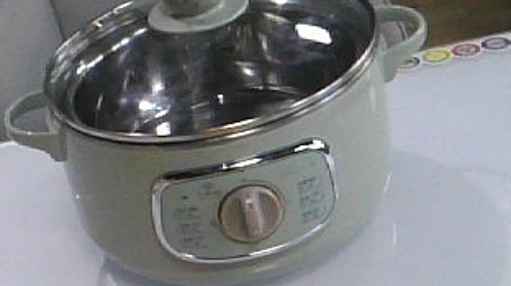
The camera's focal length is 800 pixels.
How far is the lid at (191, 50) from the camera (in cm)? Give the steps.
Actual size ≈ 23.5 cm
Opposite edges: (53, 57), (373, 41)
Size in pixels = √((373 − 53)² + (57 − 41)²) = 320 px
Depth = focal length × actual size / size in pixels = 800 × 23.5 / 320 = 58.8 cm
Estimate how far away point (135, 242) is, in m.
0.56
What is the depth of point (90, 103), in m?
0.56
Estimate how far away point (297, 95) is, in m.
0.50
